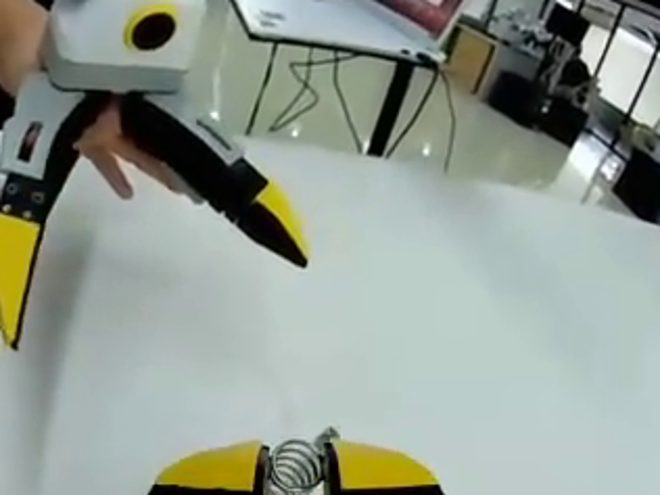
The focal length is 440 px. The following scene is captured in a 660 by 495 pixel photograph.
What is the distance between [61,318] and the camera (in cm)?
25.0

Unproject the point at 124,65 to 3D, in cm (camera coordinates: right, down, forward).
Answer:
(-9.8, -9.0, 18.6)

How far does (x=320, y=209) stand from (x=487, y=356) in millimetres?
216

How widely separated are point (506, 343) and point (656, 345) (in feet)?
0.92

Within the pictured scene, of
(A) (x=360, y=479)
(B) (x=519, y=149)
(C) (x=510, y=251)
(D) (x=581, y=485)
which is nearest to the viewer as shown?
(A) (x=360, y=479)

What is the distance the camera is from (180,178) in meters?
0.26

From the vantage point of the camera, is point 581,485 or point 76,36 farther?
point 581,485

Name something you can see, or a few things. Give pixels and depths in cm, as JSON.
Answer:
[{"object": "spring", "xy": [299, 477], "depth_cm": 11.6}]

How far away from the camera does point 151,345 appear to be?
0.851 feet

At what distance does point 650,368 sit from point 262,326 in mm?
443

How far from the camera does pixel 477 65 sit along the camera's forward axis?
4555mm

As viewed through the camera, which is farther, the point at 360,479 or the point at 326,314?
the point at 326,314

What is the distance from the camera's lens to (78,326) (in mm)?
250

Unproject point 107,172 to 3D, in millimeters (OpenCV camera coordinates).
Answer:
(-153, -53, 276)

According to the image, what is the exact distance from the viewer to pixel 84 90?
0.610 ft

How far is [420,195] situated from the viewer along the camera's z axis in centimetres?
54.4

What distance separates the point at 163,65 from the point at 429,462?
0.28m

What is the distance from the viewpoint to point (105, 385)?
22.6 cm
